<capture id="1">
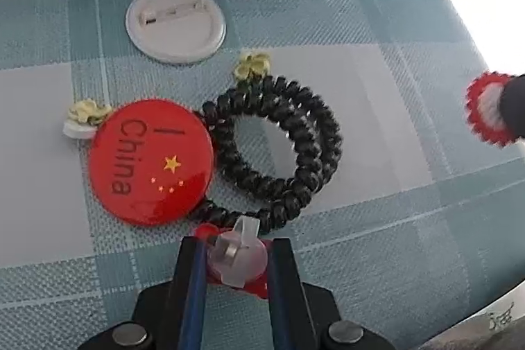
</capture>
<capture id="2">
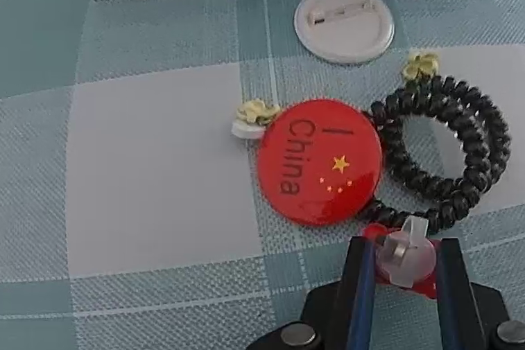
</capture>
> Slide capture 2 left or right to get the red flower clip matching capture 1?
left
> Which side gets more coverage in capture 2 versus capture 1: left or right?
left
